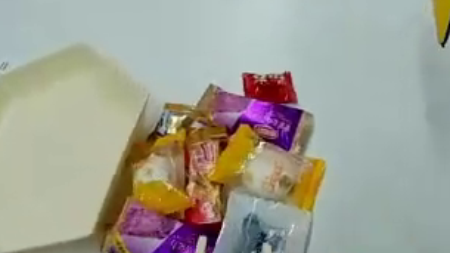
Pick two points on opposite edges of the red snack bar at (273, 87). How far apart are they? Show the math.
Physical size ≈ 4.1 cm
Edge pixels: (244, 88), (293, 87)
Apparent size = sqrt((293 - 244)^2 + (88 - 87)^2) = 49 px
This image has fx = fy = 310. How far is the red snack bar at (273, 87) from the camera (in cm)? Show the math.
Distance = focal length * physical size / apparent size = 310 * 4.1 / 49 = 25.9 cm
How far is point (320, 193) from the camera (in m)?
0.211
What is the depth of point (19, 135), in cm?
25.0
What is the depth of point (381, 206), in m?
0.201
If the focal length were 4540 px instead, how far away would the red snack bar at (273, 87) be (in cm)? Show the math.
Distance = focal length * physical size / apparent size = 4540 * 4.1 / 49 = 379.9 cm
